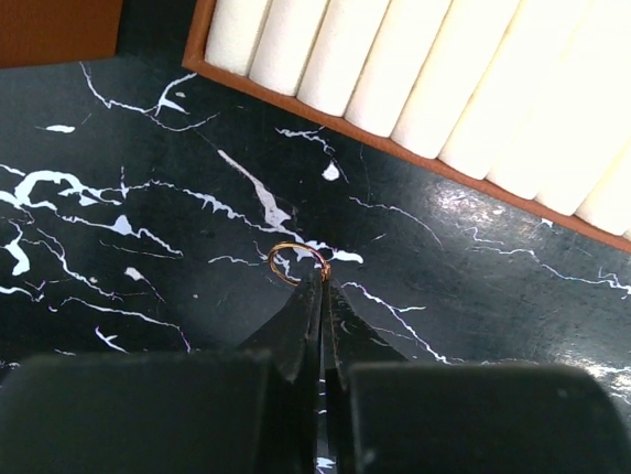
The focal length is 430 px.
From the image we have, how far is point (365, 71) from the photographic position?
0.11 meters

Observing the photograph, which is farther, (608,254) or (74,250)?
(74,250)

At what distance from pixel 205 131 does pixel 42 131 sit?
0.06 metres

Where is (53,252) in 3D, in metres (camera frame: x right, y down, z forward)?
(-0.105, 0.006, 0.175)

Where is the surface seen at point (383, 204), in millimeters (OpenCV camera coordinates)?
(24, -11, 151)

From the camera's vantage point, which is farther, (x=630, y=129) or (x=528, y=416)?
(x=630, y=129)

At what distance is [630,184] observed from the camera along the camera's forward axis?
0.12 m

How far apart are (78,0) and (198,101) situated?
0.04m

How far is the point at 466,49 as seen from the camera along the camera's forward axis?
10.8 cm

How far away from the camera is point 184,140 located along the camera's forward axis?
148mm

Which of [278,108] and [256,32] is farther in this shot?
[278,108]

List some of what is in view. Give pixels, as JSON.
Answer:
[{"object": "small thin gold ring", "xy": [297, 265]}, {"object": "ring-roll tray", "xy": [450, 86]}]

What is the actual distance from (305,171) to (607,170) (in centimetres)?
9.2

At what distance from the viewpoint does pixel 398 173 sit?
145mm

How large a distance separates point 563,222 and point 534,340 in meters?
0.07

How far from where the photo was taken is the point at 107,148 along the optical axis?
153 mm

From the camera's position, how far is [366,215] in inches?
6.03

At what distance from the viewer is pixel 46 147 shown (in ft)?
0.51
